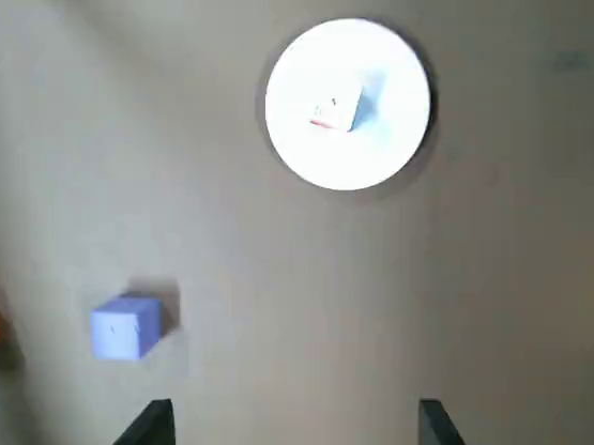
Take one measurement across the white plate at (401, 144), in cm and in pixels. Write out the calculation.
Real span ≈ 18.9 cm
Edges: (327, 20), (369, 187)
Span in the image = √((369 - 327)² + (187 - 20)²) = 172 px
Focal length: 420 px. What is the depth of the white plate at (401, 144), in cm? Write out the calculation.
Distance = focal length × real span / span in the image = 420 × 18.9 / 172 = 46.2 cm
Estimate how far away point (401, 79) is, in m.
0.463
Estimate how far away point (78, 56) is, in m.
0.486
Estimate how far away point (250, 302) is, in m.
0.538
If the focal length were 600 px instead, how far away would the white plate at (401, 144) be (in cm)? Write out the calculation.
Distance = focal length × real span / span in the image = 600 × 18.9 / 172 = 65.9 cm
